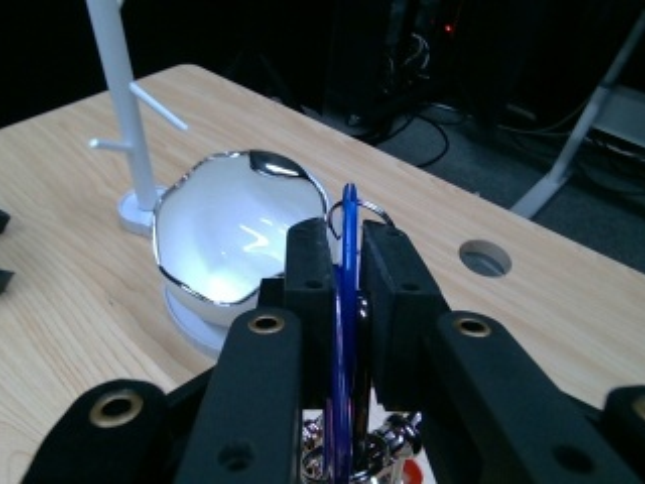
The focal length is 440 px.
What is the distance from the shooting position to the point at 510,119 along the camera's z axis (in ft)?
6.488

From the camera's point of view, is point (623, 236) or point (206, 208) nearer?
point (206, 208)

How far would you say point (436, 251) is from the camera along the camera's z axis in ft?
1.399

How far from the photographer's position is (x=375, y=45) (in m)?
1.562

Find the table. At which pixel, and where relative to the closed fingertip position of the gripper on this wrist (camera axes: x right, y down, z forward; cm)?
[11, 333], offset (-24.6, 6.5, 21.6)

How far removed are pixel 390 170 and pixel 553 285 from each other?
0.213 m

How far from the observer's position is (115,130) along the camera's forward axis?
0.539 metres

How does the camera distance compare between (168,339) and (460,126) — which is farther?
(460,126)

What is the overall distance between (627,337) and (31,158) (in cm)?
62.4

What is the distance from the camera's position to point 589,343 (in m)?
0.362

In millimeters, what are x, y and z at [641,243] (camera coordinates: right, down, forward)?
(1068, 3, 1492)

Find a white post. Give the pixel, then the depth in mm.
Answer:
(123, 99), 342 mm

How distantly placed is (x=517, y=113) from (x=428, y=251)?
6.137ft

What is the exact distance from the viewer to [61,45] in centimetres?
111.6

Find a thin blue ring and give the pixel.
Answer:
(345, 303)

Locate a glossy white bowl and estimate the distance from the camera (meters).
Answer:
[228,236], 0.351 meters

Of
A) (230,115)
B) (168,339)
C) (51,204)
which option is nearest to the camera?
(168,339)

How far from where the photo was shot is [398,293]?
77 millimetres

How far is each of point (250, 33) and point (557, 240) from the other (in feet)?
4.257

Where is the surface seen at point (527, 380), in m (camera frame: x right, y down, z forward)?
(0.028, 0.019, 0.060)

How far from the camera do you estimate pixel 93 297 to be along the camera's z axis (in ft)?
1.176
